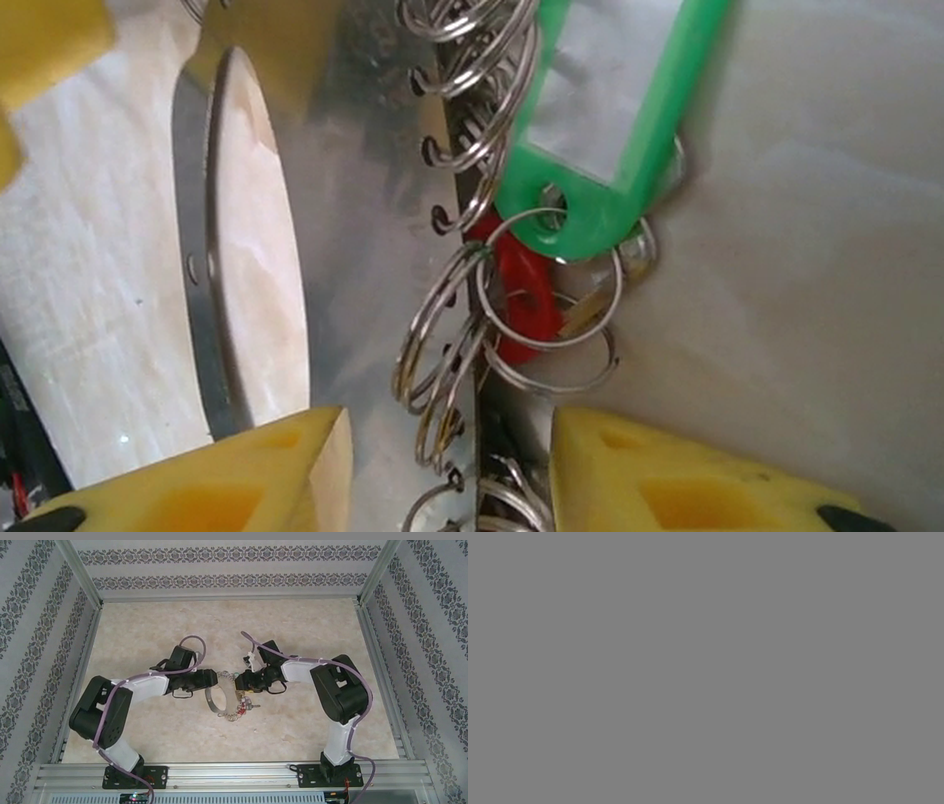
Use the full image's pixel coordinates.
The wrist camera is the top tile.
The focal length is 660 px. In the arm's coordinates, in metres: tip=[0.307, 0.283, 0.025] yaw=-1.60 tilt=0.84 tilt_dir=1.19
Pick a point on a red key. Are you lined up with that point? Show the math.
Red key: pixel (518, 285)
Spot straight below the gripper: (474, 427)
Offset right in the image ≈ 0.005 m
Offset up in the image ≈ 0.023 m
Image right, in the arm's axes = (cos(yaw), sin(yaw)) = (cos(-1.60), sin(-1.60)) = (-0.029, -1.000)
Image up, in the arm's axes = (-sin(yaw), cos(yaw)) = (1.000, -0.029)
Move = offset right × image right + offset up × image up = 0.005 × (-0.029, -1.000) + 0.023 × (1.000, -0.029) = (0.023, -0.006) m
New position = tip + move = (0.307, 0.283) + (0.023, -0.006) = (0.330, 0.277) m
Length of the move = √(0.023² + (-0.006)²) = 0.024 m
Lined up (within 0.02 m)? 0.024 ≥ 0.02, so no
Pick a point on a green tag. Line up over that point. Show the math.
Green tag: pixel (615, 52)
Spot straight below the gripper: (474, 427)
Offset right in the image ≈ 0.019 m
Offset up in the image ≈ 0.054 m
Image right, in the arm's axes = (cos(yaw), sin(yaw)) = (cos(-1.60), sin(-1.60)) = (-0.029, -1.000)
Image up, in the arm's axes = (-sin(yaw), cos(yaw)) = (1.000, -0.029)
Move = offset right × image right + offset up × image up = 0.019 × (-0.029, -1.000) + 0.054 × (1.000, -0.029) = (0.053, -0.021) m
New position = tip + move = (0.307, 0.283) + (0.053, -0.021) = (0.360, 0.262) m
Length of the move = √(0.053² + (-0.021)²) = 0.057 m
Lined up before the move (within 0.02 m)? 0.057 ≥ 0.02, so no
